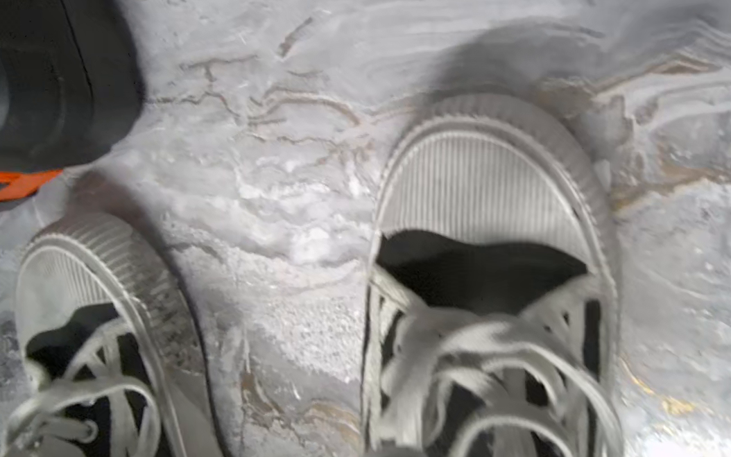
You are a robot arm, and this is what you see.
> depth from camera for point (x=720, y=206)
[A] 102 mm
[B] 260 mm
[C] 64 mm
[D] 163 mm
D
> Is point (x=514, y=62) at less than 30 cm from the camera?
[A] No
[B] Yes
B
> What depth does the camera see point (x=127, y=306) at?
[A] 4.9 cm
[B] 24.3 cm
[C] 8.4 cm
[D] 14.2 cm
B
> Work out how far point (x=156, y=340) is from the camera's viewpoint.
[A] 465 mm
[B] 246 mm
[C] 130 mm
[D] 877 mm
B
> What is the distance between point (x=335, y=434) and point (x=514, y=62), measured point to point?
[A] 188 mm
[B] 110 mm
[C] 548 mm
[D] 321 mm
A
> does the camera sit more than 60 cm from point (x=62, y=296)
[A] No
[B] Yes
A
